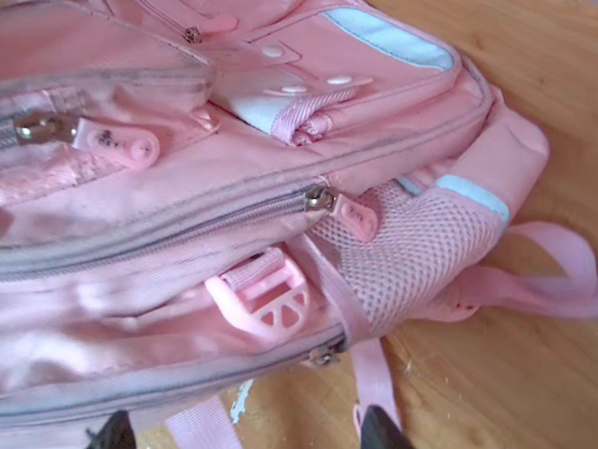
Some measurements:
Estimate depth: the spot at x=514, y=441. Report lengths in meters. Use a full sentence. The depth of the spot at x=514, y=441 is 0.260 m.
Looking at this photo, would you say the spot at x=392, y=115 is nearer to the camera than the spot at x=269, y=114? no
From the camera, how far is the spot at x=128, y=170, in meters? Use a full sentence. Along the camera's viewing axis, the spot at x=128, y=170 is 0.145 m out.
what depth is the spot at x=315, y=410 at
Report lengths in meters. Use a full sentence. By my estimate, the spot at x=315, y=410 is 0.266 m from the camera.
